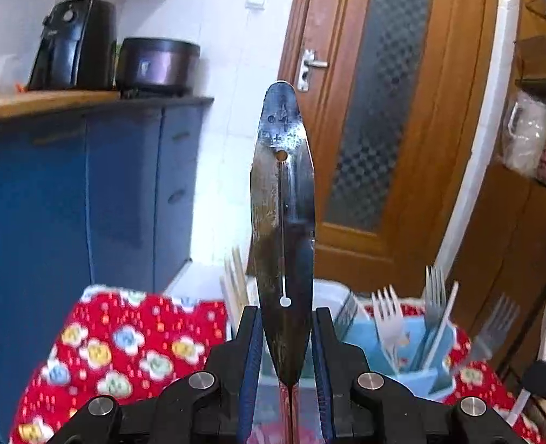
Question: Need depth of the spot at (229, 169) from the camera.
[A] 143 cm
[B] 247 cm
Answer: [A] 143 cm

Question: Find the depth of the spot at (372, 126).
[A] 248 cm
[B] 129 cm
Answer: [B] 129 cm

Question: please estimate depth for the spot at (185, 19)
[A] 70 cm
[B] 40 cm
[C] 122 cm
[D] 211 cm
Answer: [C] 122 cm

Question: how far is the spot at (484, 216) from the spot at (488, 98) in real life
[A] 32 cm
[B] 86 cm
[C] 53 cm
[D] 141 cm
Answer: [C] 53 cm

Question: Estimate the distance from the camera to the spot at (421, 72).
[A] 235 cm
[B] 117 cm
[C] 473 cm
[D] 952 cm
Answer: [B] 117 cm

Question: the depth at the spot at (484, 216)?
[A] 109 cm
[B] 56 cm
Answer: [A] 109 cm

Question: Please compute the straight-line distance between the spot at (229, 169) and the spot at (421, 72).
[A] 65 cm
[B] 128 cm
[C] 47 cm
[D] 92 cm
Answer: [D] 92 cm

